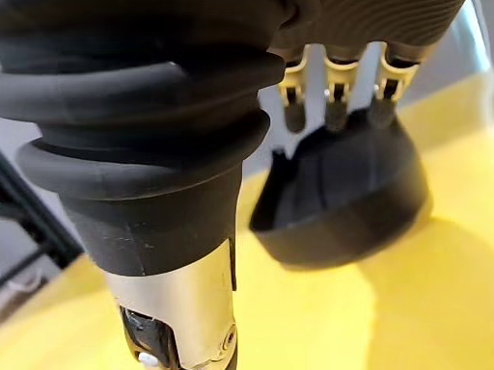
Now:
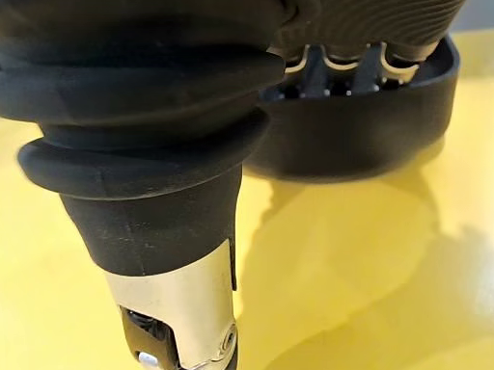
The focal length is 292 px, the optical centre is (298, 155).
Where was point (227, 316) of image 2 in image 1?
on the gripper
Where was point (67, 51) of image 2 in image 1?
on the gripper
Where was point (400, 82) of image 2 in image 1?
on the gripper
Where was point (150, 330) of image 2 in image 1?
on the gripper
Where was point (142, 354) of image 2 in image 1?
on the gripper
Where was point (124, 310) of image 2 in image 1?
on the gripper
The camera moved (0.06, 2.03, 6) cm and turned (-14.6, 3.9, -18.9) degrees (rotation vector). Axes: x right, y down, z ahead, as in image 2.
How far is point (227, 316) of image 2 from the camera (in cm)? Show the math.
Match in image 1: it moves with the camera, so can't triangulate
Depth ≈ 8.2 cm
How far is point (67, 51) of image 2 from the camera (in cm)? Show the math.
Match in image 1: it moves with the camera, so can't triangulate
Depth ≈ 4.4 cm
